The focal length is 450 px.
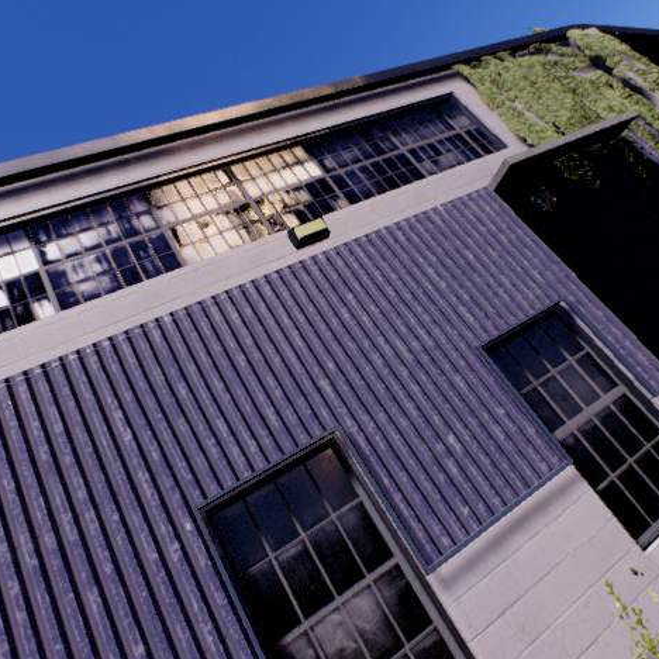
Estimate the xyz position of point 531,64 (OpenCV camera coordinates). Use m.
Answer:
(3.76, -4.97, 8.55)

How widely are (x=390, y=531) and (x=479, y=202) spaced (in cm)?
466

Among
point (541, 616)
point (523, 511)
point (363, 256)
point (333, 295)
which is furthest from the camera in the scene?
point (363, 256)

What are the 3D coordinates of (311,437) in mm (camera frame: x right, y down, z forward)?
(-185, 1069, 4495)

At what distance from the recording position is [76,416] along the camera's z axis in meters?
4.18

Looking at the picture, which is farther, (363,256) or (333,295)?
(363,256)

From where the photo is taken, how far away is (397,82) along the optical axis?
7.69 metres

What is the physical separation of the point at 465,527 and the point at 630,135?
7493 mm

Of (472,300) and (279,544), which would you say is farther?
(472,300)

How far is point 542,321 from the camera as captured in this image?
19.4 ft

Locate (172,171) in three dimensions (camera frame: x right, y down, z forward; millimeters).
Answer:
(-2095, -2107, 5862)

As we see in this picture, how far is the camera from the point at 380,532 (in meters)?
4.33

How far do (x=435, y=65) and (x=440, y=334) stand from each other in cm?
535

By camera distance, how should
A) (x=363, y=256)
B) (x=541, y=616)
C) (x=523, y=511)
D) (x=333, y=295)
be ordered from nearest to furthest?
(x=541, y=616)
(x=523, y=511)
(x=333, y=295)
(x=363, y=256)

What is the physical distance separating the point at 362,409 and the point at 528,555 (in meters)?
2.03

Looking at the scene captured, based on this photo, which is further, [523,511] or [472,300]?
[472,300]

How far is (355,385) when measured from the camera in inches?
191

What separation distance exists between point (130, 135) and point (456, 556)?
6224 millimetres

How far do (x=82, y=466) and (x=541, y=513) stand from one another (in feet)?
14.4

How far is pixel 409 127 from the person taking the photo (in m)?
7.39

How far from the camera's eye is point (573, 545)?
14.6ft

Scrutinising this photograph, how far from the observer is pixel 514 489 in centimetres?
462

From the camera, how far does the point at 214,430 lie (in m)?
4.35
